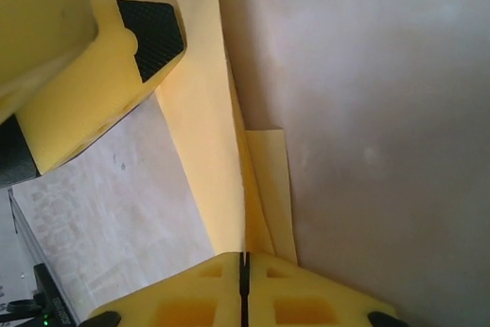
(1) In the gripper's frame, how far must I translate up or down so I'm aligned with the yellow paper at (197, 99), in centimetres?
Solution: It's 3.6 cm up.
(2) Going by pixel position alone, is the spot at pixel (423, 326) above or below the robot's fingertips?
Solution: In the image, the spot at pixel (423, 326) is below the robot's fingertips.
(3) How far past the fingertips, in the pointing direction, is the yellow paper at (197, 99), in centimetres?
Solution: About 2.6 cm, forward only.
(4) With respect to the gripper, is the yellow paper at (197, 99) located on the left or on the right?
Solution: That's left.
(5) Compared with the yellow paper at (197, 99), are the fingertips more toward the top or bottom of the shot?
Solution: The fingertips are nearer the bottom of the shot than the yellow paper at (197, 99).
